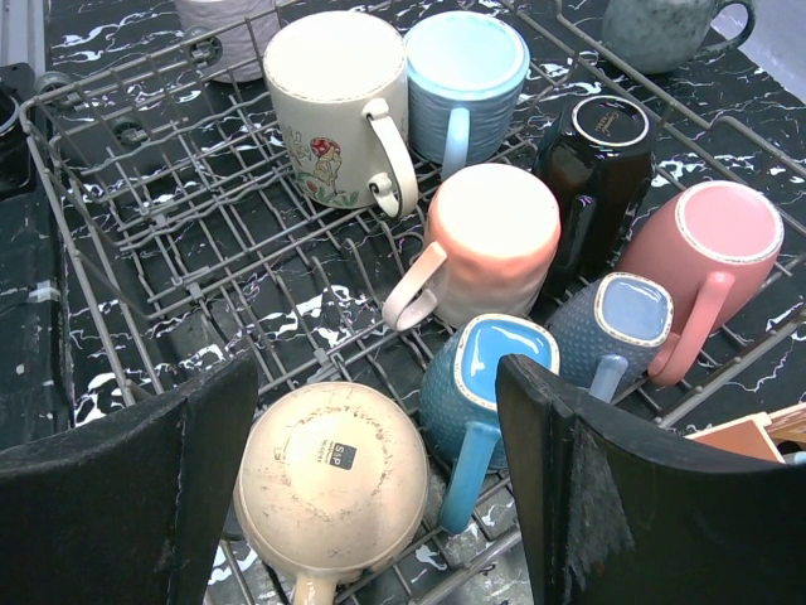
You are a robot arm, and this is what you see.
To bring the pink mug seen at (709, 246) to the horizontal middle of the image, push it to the left.
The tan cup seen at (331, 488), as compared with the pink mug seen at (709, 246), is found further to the left in the image.
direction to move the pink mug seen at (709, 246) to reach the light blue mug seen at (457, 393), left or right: left
